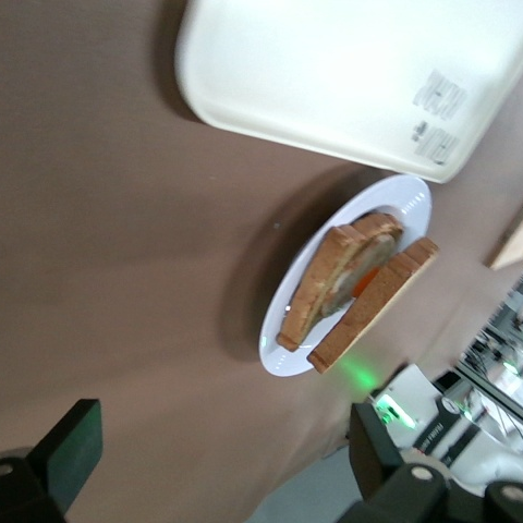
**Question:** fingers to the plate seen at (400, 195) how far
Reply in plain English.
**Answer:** From the end effector fingertips to the plate seen at (400, 195) it is 267 mm.

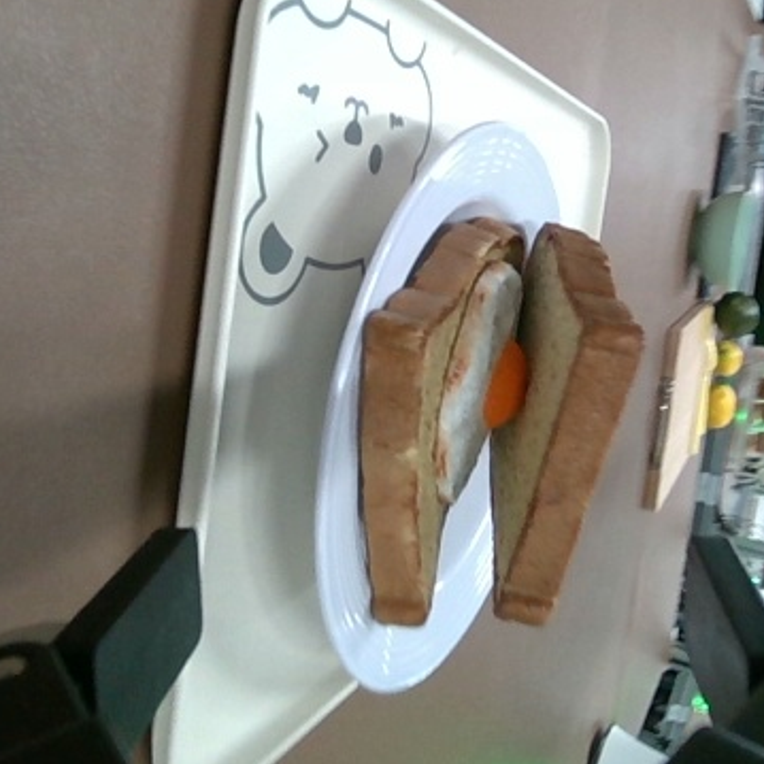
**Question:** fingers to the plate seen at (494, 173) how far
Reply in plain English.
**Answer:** From the end effector fingertips to the plate seen at (494, 173) it is 185 mm.

